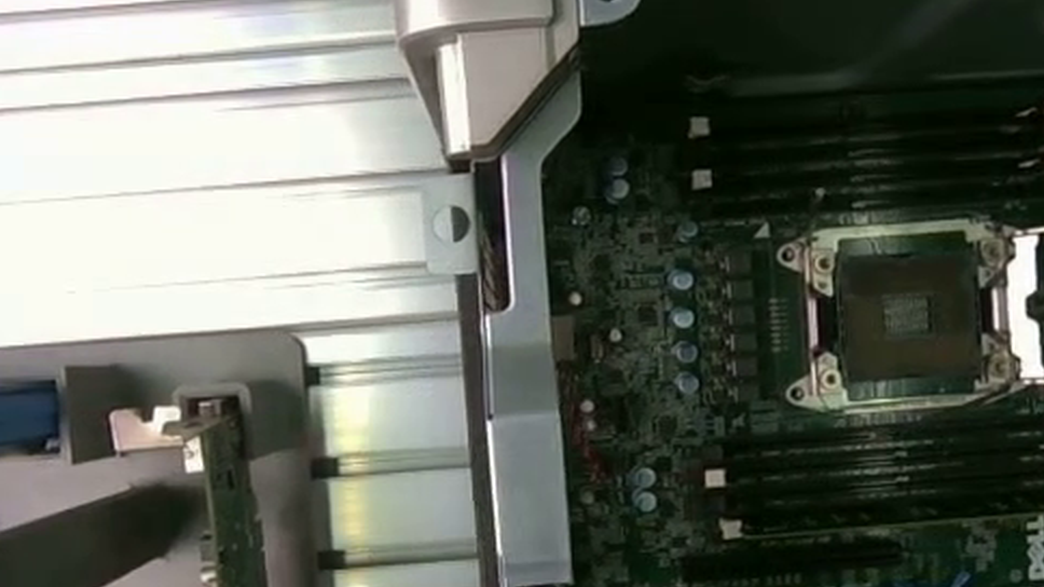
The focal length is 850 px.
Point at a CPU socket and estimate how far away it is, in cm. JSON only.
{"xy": [902, 298], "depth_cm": 34.3}
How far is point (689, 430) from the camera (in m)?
0.345
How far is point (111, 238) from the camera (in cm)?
36.0
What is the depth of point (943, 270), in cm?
34.2
